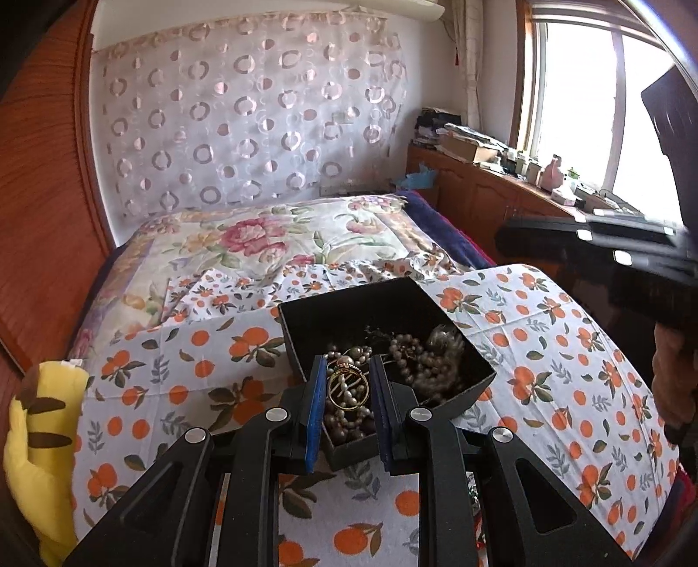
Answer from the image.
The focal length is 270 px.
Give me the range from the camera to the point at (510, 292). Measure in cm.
33.7 centimetres.
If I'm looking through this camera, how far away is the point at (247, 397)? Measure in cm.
Roughly 20.6 centimetres.
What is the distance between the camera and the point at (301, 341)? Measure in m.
Approximately 0.233 metres.
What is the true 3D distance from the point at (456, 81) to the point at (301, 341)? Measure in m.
Roughly 2.371 metres.
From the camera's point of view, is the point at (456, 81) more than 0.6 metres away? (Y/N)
Y.
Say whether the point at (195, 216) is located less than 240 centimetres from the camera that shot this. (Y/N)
Y.
